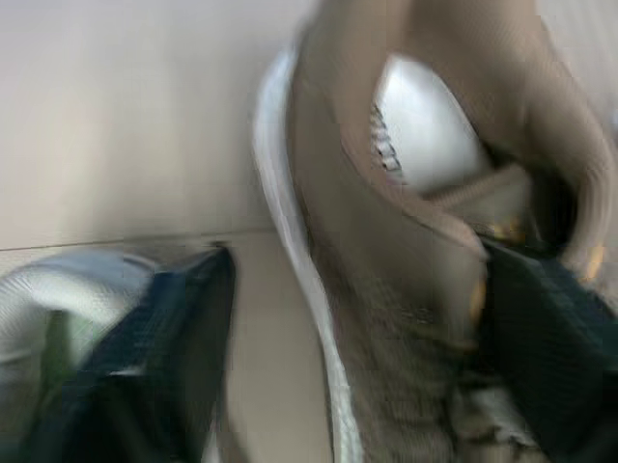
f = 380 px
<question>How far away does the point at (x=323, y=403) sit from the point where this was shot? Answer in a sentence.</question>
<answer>The point at (x=323, y=403) is at a depth of 13.6 cm.</answer>
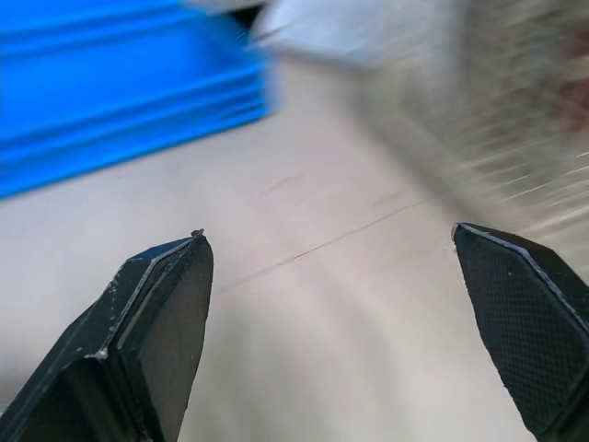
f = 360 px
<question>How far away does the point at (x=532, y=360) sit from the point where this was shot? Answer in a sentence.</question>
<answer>The point at (x=532, y=360) is at a depth of 6.8 cm.</answer>
